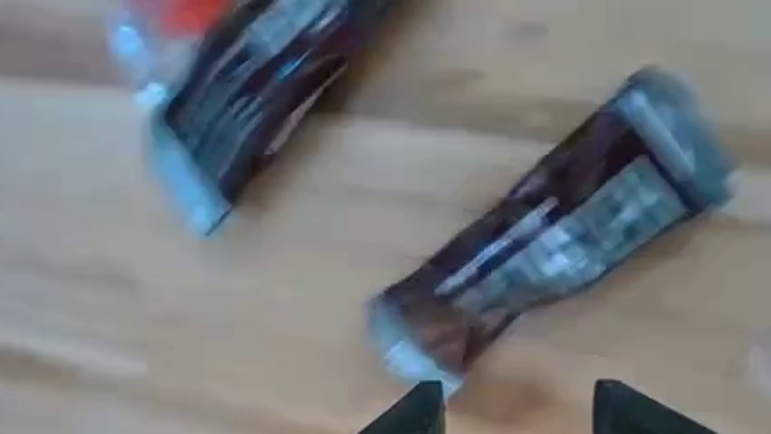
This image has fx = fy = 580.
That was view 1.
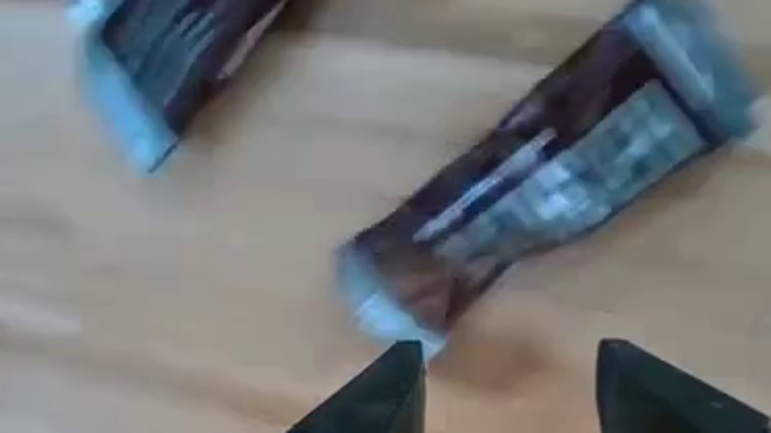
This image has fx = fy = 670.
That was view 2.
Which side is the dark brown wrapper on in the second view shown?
Right
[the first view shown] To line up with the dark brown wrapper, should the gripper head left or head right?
Right
